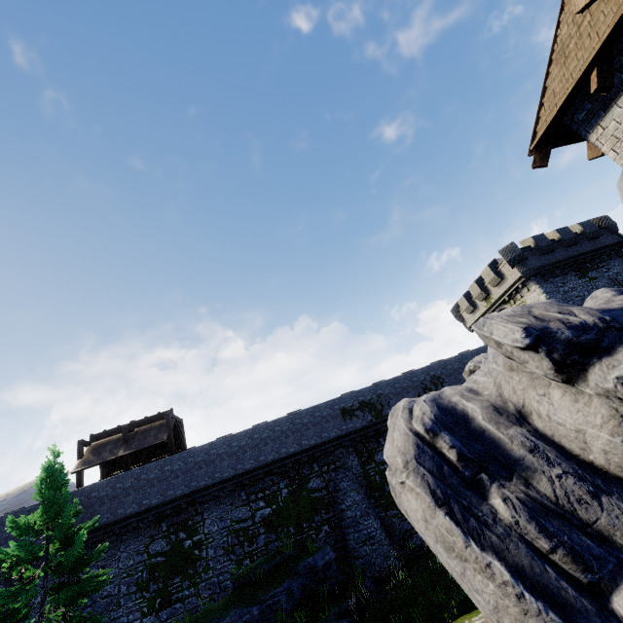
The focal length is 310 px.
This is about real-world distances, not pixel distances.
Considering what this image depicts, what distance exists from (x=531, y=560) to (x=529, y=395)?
5.56 ft

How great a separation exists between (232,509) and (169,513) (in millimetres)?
3793

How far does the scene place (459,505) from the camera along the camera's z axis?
10.9 feet

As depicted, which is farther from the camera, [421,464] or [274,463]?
[274,463]

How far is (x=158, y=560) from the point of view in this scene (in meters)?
18.5

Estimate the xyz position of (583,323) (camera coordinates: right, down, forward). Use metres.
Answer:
(2.63, 0.12, 3.02)

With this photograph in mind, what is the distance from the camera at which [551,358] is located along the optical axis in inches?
122

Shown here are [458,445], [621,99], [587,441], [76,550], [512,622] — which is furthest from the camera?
[76,550]

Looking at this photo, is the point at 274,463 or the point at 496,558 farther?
the point at 274,463

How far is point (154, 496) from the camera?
1969 centimetres

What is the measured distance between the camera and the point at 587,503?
286 cm

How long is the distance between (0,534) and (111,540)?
641 cm

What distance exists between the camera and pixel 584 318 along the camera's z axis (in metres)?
3.04

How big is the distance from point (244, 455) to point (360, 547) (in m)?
8.83

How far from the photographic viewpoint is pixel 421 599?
43.1 feet

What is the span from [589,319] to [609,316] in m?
0.27

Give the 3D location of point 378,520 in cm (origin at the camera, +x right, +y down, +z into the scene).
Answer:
(407, 1274, 1900)

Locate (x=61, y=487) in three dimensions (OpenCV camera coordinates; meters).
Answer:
(-11.20, 7.88, 13.98)

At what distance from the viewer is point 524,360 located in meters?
3.39

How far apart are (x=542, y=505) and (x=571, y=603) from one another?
0.71m

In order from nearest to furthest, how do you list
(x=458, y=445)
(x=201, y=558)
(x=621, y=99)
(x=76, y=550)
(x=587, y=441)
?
(x=587, y=441)
(x=458, y=445)
(x=621, y=99)
(x=76, y=550)
(x=201, y=558)

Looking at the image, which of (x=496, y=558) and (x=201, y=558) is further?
(x=201, y=558)

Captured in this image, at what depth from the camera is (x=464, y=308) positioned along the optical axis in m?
33.2
